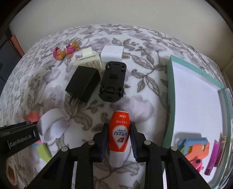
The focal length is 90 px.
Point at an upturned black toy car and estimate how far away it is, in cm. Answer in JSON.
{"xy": [113, 81], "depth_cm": 13.0}
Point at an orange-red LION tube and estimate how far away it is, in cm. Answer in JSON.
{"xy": [119, 135], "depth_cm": 10.1}
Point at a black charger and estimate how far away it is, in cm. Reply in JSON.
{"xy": [83, 84], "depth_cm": 12.4}
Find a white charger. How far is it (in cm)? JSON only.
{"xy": [113, 55], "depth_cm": 15.4}
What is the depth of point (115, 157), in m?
0.10
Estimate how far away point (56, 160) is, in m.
0.05
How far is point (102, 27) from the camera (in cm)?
27.3
